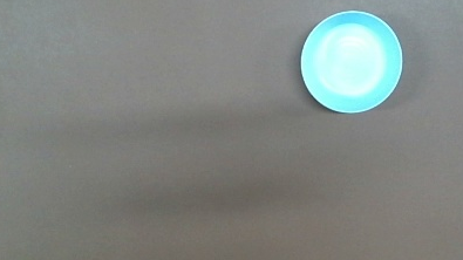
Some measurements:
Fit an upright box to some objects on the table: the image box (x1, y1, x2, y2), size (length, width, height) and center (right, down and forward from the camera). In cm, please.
1. light blue bowl: [301, 11, 402, 114]; [12.0, 11.8, 2.5]; [14.7, -8.3, 55.3] cm

